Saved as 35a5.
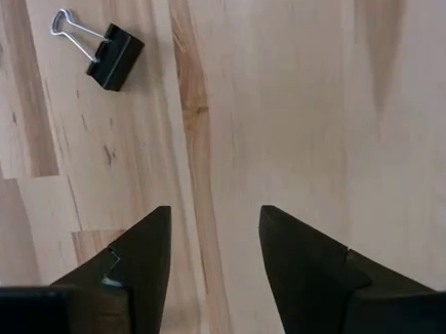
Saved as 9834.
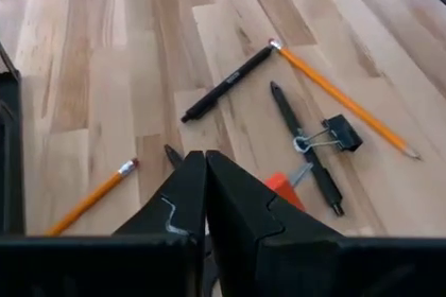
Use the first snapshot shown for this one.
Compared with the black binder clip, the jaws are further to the right in the image.
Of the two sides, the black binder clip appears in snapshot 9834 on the right.
